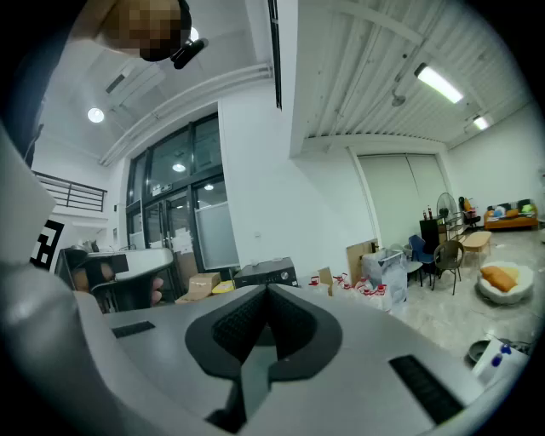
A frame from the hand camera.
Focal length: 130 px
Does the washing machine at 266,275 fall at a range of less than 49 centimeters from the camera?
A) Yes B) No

B

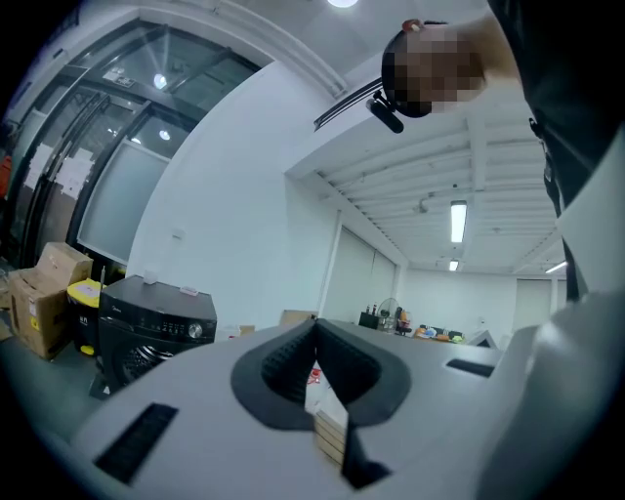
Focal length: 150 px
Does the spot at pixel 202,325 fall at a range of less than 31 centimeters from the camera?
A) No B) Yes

A

